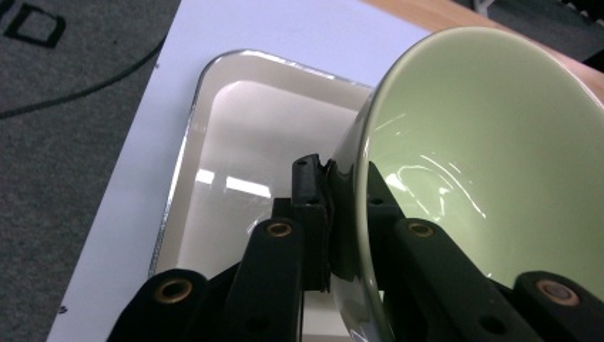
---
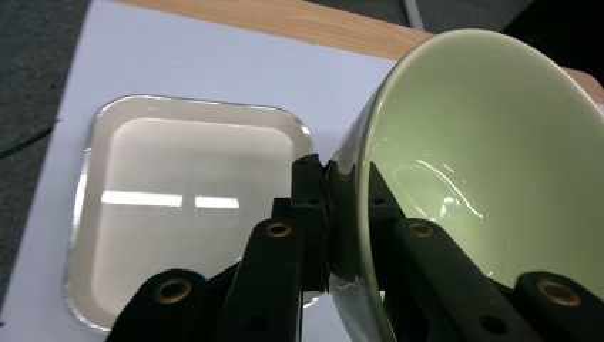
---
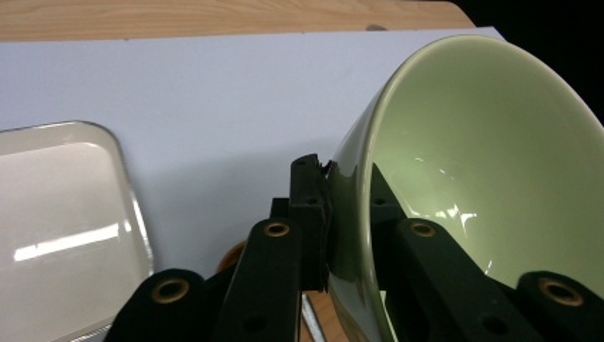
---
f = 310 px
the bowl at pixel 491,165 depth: 15.0 cm
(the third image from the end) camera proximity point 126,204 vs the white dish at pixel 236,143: Point 126,204
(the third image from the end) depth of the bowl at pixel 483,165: 14.3 cm
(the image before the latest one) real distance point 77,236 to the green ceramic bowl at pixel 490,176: 21.4 cm
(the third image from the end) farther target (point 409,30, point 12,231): Point 12,231
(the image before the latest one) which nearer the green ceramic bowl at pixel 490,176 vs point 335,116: The green ceramic bowl at pixel 490,176
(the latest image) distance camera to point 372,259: 6.9 cm
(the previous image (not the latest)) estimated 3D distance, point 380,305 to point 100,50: 27.5 cm
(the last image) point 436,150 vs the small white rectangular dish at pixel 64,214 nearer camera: Point 436,150
